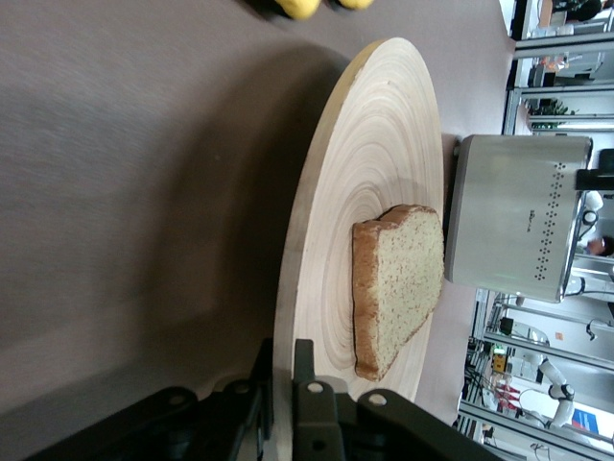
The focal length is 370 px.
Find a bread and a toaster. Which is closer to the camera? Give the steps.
Bread: pixel (398, 283), depth: about 26.5 cm
Toaster: pixel (519, 215), depth: about 52.9 cm
Depths: 26.5 < 52.9
Closer: bread
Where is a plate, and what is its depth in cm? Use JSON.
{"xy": [375, 173], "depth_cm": 24.8}
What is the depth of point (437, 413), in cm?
85.0
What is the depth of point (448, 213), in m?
0.597
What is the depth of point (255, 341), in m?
0.201
